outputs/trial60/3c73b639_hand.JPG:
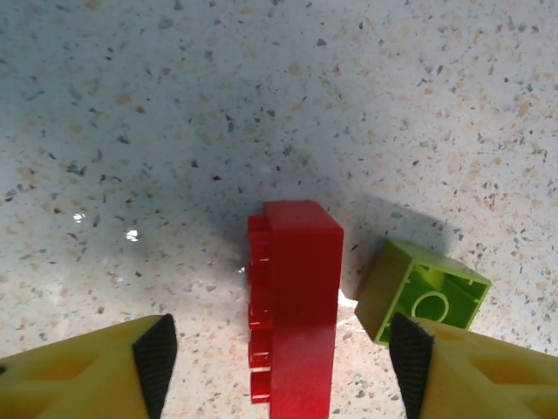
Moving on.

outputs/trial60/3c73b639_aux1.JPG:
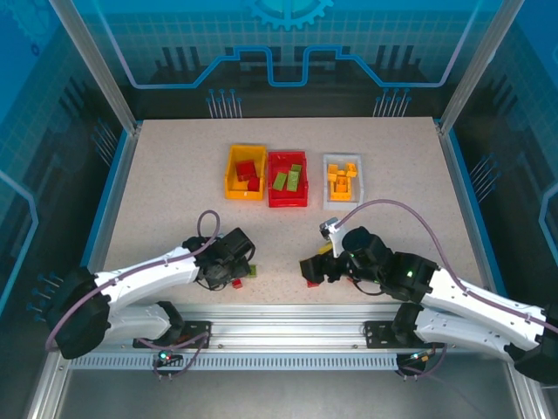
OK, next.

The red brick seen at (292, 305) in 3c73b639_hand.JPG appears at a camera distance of 9.3cm.
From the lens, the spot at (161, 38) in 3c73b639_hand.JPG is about 10.0cm away.
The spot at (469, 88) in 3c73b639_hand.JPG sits 11.7cm from the camera.
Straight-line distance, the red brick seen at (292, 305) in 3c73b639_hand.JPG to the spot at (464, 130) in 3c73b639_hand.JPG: 8.7cm.
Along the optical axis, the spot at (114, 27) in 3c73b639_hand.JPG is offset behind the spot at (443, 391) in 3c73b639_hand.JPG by 3.4cm.
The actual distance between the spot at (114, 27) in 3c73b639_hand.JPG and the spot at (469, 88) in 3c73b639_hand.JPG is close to 11.6cm.
